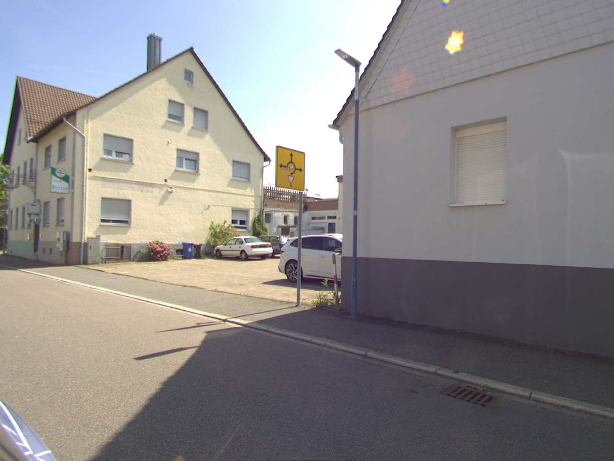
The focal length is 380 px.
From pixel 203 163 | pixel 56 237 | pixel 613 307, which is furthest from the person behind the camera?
pixel 203 163

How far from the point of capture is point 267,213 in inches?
1220

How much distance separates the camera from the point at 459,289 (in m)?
6.09

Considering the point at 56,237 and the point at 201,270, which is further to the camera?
the point at 56,237

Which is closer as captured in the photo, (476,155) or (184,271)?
(476,155)

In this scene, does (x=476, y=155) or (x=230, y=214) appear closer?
(x=476, y=155)

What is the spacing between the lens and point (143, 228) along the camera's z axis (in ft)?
76.9

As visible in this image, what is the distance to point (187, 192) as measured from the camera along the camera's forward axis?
25551 mm

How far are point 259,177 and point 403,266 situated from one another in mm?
24147

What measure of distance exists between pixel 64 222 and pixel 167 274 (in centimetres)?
980

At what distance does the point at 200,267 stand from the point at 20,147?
76.5 feet

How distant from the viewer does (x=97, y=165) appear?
71.0ft

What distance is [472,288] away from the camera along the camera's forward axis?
5952mm

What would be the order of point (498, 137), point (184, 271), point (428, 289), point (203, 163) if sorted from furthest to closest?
point (203, 163)
point (184, 271)
point (428, 289)
point (498, 137)

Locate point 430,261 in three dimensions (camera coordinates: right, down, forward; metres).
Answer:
(2.10, 0.52, 6.45)

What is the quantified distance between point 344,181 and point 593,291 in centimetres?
454

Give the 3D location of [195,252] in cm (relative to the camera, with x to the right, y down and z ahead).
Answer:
(-725, 141, 2514)

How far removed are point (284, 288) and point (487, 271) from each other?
7.03 m

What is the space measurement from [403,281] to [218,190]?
72.9ft

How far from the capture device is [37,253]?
26675 mm

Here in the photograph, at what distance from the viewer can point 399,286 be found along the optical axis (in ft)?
22.5

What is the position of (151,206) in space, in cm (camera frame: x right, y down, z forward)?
(-958, -145, 2382)

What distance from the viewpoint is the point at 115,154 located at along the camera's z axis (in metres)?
22.6
